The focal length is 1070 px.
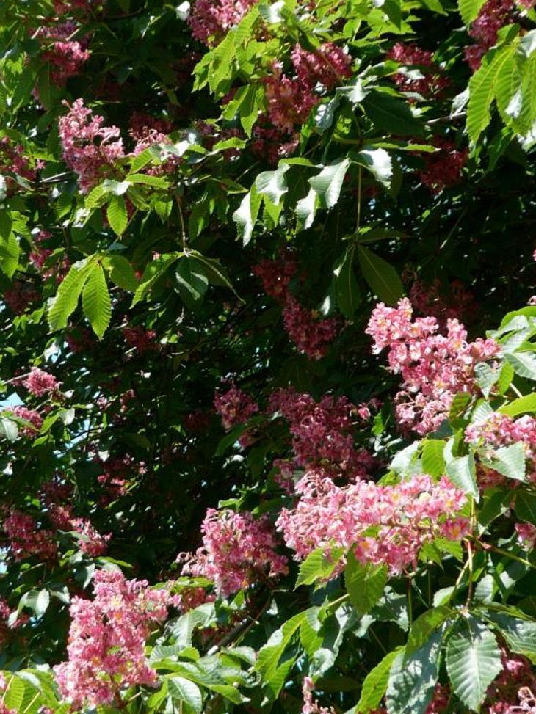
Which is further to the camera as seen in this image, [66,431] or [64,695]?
[66,431]

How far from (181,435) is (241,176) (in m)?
1.63

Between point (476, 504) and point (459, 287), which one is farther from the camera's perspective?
point (459, 287)

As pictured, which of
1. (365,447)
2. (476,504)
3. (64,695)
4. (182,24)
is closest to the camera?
(476,504)

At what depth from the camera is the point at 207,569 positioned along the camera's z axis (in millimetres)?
3197

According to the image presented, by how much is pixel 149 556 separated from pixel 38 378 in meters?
0.86

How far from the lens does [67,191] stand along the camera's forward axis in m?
3.93

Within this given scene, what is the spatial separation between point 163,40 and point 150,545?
2.04m

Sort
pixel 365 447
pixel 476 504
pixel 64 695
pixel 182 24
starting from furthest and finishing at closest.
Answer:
pixel 182 24 → pixel 365 447 → pixel 64 695 → pixel 476 504

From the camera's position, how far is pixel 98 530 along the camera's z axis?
453 centimetres

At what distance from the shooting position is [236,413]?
386cm

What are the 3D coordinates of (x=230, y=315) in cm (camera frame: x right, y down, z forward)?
(-16, -18, 468)

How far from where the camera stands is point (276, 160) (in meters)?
3.54

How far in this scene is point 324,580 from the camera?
6.96ft

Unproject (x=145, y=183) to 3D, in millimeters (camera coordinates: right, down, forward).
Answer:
(-384, -540, 3344)

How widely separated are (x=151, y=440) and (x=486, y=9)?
2669 mm

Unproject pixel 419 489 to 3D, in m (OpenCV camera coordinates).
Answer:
(0.29, 0.26, 2.11)

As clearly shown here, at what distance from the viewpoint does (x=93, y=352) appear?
4965mm

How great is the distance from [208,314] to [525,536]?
2.61 m

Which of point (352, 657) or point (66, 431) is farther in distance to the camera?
point (66, 431)

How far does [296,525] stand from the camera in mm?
2312

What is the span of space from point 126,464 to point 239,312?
87 centimetres

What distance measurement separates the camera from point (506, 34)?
2.53 m
